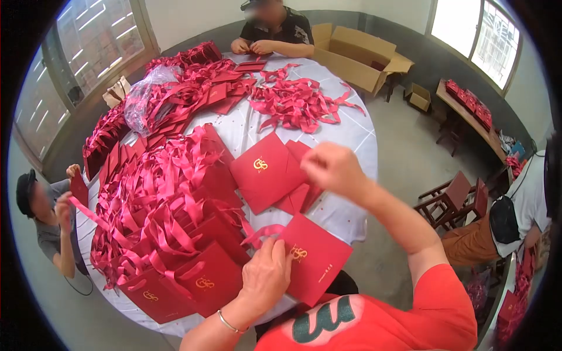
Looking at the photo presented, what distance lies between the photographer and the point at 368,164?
445mm

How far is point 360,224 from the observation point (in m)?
0.364

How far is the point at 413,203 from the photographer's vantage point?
2015 millimetres

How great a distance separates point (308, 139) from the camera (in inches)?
19.20

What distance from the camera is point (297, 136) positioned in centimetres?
49.5

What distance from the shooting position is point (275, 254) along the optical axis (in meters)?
0.275

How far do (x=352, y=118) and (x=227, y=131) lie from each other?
1.306 feet

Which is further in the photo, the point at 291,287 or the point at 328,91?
the point at 328,91

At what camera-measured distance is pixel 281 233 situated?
0.343 metres

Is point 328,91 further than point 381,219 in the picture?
Yes

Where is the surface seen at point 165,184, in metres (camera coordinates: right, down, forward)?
(-0.238, 0.013, 0.299)

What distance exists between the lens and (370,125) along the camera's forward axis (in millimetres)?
522

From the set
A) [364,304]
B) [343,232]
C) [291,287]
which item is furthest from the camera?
[343,232]

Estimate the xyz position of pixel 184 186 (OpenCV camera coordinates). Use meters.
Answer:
(-0.161, 0.014, 0.256)

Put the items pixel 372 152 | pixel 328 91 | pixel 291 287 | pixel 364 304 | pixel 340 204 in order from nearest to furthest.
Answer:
pixel 364 304, pixel 291 287, pixel 340 204, pixel 372 152, pixel 328 91

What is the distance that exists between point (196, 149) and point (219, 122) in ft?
0.722

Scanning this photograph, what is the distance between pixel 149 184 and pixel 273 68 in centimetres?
73.5

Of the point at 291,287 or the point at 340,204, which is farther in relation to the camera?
the point at 340,204

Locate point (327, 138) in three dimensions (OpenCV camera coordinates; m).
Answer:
(0.118, -0.111, 0.491)

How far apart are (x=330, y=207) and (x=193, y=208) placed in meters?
0.277

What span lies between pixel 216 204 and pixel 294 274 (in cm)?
19.2

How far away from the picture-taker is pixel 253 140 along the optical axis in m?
0.492

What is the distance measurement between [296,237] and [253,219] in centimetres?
10.1
